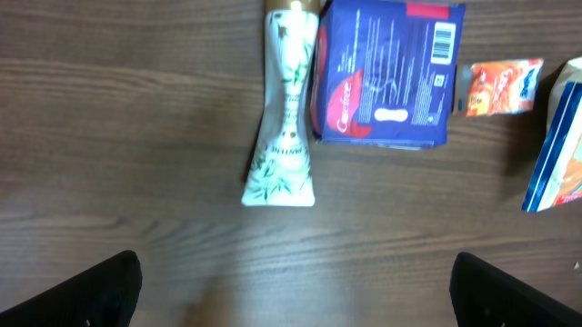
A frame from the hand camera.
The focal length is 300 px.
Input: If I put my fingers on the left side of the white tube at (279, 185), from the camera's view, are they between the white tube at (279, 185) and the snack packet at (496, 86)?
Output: no
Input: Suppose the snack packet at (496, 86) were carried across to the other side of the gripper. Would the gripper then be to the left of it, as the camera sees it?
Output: no
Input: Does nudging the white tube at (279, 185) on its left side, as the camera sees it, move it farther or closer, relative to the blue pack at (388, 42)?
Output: closer
